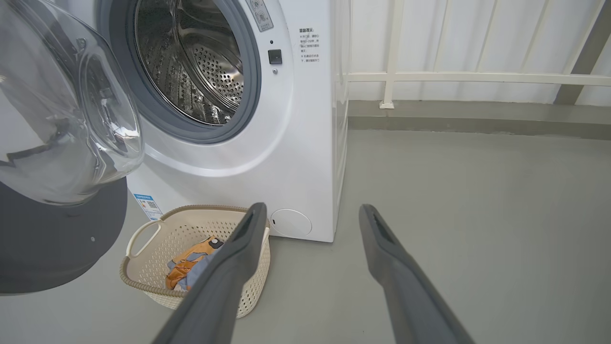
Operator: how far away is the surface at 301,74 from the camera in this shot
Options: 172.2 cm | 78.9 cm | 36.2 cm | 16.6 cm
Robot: 36.2 cm
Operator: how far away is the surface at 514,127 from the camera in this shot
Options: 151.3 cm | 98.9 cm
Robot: 98.9 cm
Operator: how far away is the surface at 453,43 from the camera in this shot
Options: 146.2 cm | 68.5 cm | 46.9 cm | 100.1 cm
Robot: 100.1 cm
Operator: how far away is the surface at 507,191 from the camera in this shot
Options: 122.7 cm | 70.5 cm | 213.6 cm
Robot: 70.5 cm
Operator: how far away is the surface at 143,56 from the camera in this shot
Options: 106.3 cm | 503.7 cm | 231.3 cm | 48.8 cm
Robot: 48.8 cm
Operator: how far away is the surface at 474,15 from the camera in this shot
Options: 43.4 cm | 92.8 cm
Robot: 92.8 cm
